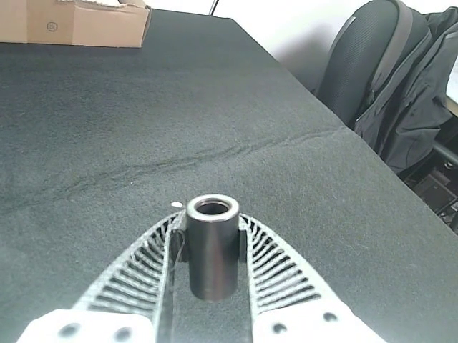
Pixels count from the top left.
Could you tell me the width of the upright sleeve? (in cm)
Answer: 2.0 centimeters
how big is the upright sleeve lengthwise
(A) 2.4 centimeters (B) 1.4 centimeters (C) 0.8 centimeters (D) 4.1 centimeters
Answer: D
